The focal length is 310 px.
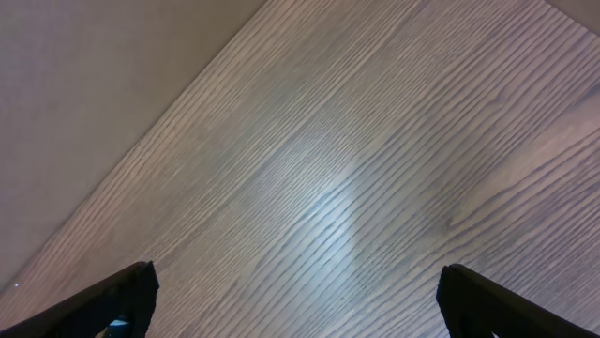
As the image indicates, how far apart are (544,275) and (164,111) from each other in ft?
1.70

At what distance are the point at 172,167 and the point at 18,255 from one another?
0.29 meters

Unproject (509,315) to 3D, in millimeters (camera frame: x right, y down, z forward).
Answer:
(45, 32, 64)

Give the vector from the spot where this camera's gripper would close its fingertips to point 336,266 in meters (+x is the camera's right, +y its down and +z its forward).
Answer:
(0.048, 0.085, 0.277)

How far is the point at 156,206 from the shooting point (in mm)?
442

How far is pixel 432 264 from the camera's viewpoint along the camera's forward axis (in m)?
0.34

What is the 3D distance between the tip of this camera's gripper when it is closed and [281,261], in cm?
30.6

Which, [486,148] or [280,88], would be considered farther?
[280,88]

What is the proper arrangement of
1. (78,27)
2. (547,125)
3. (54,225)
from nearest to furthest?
(78,27) < (547,125) < (54,225)

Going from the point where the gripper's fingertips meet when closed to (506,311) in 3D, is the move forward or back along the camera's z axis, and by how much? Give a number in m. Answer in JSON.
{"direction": "back", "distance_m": 0.030}

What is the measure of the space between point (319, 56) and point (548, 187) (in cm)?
30.5

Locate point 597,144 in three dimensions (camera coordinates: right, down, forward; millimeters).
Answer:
(316, -25, 318)

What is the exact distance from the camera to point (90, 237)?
18.29 inches

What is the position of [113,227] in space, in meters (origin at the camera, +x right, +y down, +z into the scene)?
(-0.277, 0.090, 0.456)

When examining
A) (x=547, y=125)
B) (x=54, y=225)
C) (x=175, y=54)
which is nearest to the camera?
(x=547, y=125)

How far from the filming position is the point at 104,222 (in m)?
0.46

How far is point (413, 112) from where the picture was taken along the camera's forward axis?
367 mm

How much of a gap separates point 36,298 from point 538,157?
28.67 inches

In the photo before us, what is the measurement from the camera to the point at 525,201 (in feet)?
1.08

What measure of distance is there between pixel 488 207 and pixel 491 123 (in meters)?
0.10

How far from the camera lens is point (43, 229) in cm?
46.5

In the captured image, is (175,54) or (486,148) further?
(175,54)

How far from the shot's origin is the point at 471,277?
7.9 cm

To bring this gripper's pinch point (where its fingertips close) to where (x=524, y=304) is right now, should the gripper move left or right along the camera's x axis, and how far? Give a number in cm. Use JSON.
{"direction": "right", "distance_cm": 4.9}

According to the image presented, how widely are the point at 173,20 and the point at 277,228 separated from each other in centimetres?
28.6

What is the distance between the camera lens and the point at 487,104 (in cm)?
34.8

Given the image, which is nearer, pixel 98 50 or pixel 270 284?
pixel 98 50
